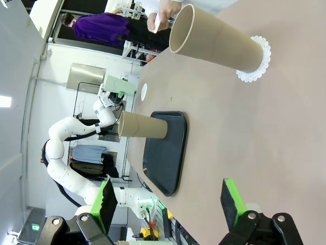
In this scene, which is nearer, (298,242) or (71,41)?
(298,242)

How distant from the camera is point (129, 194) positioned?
1044mm

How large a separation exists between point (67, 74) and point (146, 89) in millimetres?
3747

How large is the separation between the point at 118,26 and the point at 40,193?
390.5cm

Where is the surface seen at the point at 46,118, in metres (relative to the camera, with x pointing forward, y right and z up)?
(3.881, -2.553, 0.108)

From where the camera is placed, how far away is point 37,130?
12.504ft

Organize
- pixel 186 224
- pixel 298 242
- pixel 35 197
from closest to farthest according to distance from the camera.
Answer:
pixel 298 242
pixel 186 224
pixel 35 197

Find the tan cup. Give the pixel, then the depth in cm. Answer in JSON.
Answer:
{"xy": [215, 38], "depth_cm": 27.6}

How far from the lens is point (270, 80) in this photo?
0.30 m

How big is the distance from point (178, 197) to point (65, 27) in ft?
16.19

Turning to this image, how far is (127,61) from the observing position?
4493mm

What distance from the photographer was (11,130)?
2948 mm

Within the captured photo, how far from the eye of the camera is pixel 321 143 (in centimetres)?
20.2

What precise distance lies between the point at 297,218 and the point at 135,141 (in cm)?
94.5

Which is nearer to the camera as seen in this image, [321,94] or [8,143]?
[321,94]

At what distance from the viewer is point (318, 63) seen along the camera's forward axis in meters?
0.21

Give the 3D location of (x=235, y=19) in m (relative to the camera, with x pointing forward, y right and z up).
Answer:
(0.408, 0.170, 0.243)

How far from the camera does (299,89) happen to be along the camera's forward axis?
0.808 feet
